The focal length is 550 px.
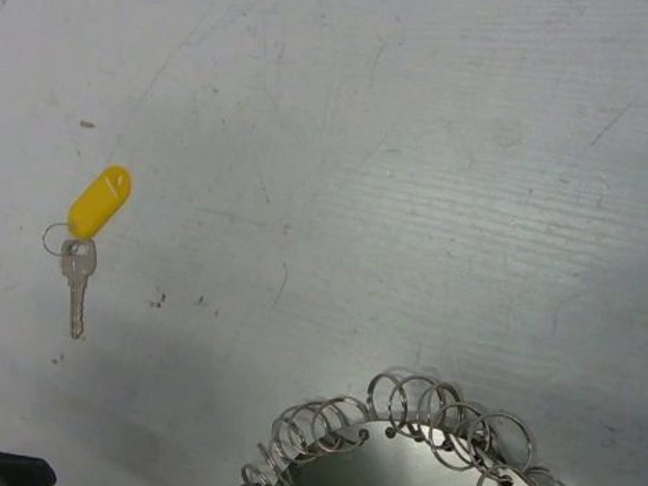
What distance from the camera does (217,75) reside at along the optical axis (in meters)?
0.248

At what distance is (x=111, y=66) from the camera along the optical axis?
280 mm

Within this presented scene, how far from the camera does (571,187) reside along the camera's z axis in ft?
0.582

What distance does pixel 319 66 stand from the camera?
223 mm

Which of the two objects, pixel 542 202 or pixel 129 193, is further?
pixel 129 193

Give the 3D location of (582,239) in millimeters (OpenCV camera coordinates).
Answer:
(86, -1, 176)

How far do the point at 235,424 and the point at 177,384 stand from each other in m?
0.036

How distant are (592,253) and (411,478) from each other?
10.6 cm

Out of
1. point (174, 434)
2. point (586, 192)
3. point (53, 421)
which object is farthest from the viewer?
point (53, 421)

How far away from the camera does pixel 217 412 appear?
247 mm

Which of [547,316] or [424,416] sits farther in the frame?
[424,416]

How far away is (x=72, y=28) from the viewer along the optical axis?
0.295 metres

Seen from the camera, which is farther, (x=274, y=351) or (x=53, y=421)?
(x=53, y=421)

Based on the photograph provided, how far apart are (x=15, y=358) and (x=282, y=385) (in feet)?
0.566

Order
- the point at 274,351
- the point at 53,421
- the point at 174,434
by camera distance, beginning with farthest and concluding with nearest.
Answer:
the point at 53,421 > the point at 174,434 > the point at 274,351

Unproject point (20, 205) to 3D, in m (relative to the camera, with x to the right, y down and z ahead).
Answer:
(-0.169, -0.021, 0.313)

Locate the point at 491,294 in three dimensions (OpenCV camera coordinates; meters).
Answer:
(0.059, 0.018, 0.190)

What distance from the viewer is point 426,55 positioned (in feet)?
0.662

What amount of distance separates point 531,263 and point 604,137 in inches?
1.90

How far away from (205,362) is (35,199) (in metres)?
0.142

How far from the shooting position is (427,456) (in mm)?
200

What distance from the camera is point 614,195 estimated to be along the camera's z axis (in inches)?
6.73

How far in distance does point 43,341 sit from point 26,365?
0.019 metres
